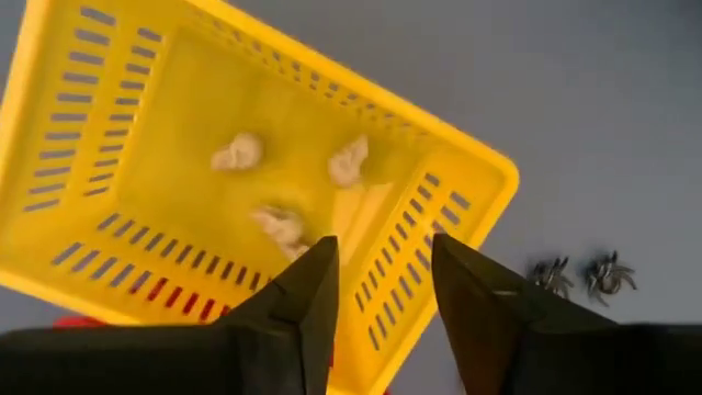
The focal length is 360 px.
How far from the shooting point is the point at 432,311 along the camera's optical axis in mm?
132

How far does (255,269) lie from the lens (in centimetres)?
17.8

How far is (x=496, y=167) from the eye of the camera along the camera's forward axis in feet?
0.388

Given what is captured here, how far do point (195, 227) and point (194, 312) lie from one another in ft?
0.155

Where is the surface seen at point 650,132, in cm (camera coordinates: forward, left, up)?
(17.9, -15.3, 3.3)

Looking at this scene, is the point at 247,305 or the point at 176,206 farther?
the point at 176,206

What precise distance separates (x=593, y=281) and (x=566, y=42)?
13.0 cm

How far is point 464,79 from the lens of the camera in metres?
0.166

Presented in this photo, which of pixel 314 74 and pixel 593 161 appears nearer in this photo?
pixel 314 74

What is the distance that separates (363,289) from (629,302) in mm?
160

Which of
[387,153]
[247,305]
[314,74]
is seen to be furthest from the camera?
[387,153]

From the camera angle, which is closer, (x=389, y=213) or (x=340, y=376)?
(x=340, y=376)

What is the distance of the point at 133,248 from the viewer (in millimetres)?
153

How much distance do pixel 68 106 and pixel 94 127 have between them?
16 mm

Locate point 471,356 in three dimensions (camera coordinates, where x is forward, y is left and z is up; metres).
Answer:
(0.079, -0.027, -0.035)

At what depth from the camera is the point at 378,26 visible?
158 mm

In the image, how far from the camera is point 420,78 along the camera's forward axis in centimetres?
16.5

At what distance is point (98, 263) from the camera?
13.8 cm

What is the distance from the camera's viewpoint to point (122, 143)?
15.2 cm

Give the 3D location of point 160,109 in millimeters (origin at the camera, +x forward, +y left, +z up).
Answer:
(158, 83, 39)

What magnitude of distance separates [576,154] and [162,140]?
0.201 metres

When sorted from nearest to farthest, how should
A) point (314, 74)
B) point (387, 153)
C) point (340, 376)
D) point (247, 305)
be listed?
1. point (247, 305)
2. point (314, 74)
3. point (340, 376)
4. point (387, 153)

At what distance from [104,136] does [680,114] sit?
26.6cm
